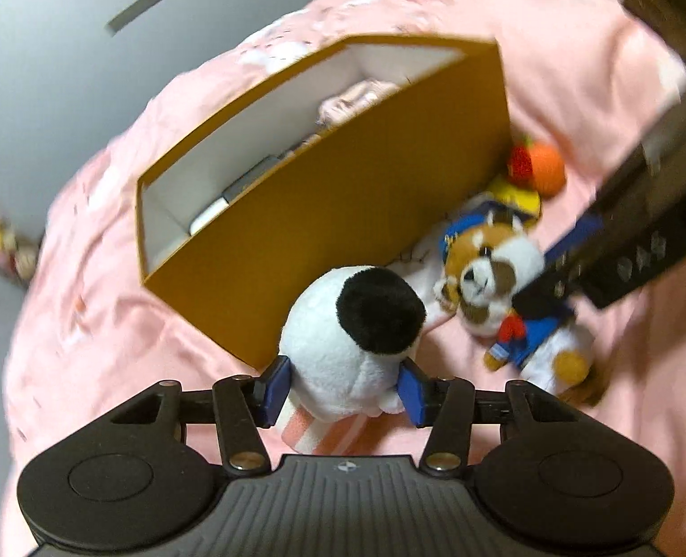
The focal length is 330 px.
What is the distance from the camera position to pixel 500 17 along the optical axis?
232 millimetres

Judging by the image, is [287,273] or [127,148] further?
[127,148]

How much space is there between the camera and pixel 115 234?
1.260ft

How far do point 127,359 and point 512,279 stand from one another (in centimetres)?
28.1

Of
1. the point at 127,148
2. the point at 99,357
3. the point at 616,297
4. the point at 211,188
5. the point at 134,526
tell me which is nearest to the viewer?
the point at 134,526

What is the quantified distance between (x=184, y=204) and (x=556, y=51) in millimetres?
412

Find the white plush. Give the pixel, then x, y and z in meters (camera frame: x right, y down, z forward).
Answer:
(345, 339), at (0.001, 0.026, 0.140)

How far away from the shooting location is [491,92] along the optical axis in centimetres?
21.2

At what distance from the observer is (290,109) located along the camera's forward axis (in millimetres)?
352

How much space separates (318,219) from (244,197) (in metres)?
0.051

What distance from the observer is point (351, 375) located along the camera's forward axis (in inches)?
5.37

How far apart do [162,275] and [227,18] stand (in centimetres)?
189.1

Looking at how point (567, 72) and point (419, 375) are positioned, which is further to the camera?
point (567, 72)

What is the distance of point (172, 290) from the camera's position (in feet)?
0.569

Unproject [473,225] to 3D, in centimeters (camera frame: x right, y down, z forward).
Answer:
(8.5, -3.5, 20.5)

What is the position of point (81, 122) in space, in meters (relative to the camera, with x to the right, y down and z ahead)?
(-1.408, -0.845, 1.233)

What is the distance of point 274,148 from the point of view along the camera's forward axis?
0.371 m

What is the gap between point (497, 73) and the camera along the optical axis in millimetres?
204
